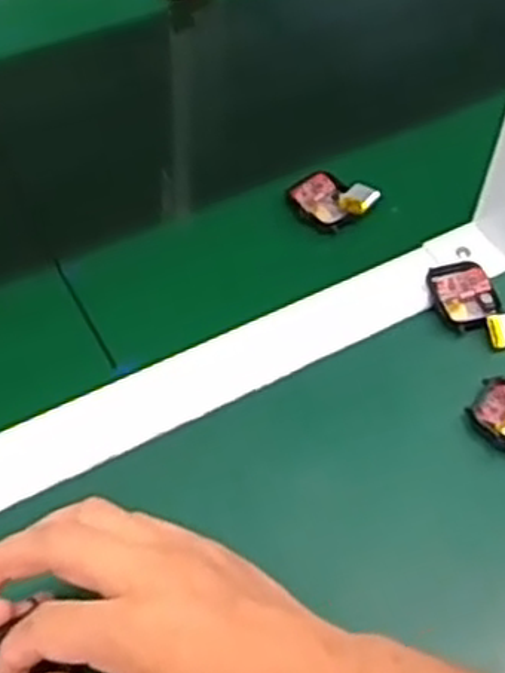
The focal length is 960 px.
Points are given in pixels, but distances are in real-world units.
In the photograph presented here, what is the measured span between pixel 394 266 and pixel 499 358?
0.298 ft

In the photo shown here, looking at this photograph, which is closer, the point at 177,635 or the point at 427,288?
the point at 177,635

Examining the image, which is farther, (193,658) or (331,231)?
(331,231)

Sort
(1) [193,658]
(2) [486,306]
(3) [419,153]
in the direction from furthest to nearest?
1. (3) [419,153]
2. (2) [486,306]
3. (1) [193,658]

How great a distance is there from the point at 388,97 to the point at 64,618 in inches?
27.59

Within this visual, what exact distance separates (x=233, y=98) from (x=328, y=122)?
102 millimetres

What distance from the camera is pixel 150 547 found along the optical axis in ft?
1.26

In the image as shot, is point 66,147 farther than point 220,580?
Yes

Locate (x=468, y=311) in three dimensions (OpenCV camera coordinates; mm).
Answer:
(125, -15, 558)

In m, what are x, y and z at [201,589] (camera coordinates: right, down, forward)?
(-0.019, 0.093, 0.372)

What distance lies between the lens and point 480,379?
1.761ft

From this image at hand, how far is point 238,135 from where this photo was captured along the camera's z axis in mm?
1003

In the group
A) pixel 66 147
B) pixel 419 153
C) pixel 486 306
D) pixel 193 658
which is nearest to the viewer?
pixel 193 658

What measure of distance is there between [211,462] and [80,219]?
800mm

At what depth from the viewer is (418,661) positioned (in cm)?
38.7

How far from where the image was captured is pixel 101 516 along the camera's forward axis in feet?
1.30

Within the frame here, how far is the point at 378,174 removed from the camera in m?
0.63

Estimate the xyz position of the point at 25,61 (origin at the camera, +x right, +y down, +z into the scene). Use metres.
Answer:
(-0.292, -0.354, 1.219)

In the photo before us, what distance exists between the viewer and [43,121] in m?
1.25

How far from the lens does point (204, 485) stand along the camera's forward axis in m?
0.57

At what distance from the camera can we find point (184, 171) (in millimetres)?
1031

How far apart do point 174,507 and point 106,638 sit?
20.5 cm

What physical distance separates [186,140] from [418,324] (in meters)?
0.52
